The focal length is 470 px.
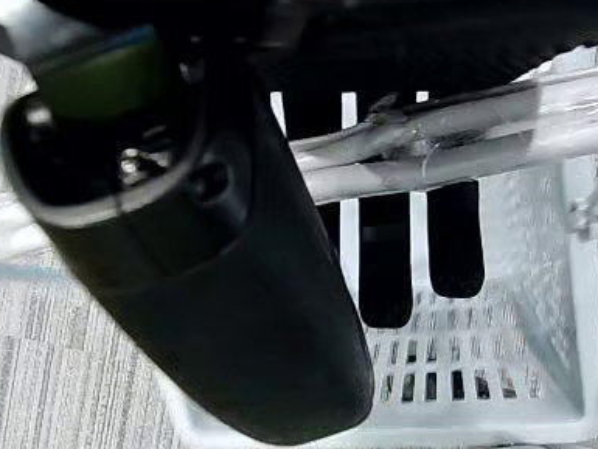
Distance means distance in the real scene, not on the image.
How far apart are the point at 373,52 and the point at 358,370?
0.058m

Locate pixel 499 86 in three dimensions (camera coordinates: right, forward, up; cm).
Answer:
(3.9, 8.7, 2.7)

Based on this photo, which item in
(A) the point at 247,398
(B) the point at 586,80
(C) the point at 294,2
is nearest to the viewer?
(C) the point at 294,2

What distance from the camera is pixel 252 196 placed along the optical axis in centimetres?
5.7

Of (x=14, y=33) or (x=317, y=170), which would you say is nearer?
(x=14, y=33)

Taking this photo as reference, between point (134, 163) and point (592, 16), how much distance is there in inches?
2.30

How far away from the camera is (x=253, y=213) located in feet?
0.190

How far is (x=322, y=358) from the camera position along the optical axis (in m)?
0.080

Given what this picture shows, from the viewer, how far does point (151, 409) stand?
68.1 cm

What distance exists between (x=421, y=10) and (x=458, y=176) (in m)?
0.053

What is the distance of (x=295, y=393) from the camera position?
0.269 ft

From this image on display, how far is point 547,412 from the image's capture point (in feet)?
0.780

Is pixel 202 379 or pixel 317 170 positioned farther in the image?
pixel 317 170

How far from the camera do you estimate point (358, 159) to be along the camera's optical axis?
10.8 centimetres

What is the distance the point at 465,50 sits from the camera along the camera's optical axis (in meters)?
0.065

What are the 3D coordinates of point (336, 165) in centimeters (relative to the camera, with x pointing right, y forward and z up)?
(0.9, 10.9, 1.4)

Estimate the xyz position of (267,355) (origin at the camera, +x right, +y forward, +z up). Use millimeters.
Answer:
(-5, 72, -20)

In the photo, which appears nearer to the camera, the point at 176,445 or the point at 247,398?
the point at 247,398

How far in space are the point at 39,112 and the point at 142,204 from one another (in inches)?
0.63

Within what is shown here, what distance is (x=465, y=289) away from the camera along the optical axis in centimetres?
13.5

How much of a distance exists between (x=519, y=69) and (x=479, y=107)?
1.6cm

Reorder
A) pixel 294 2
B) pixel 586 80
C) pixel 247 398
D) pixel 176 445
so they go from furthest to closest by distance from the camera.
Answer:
pixel 176 445 > pixel 586 80 > pixel 247 398 > pixel 294 2
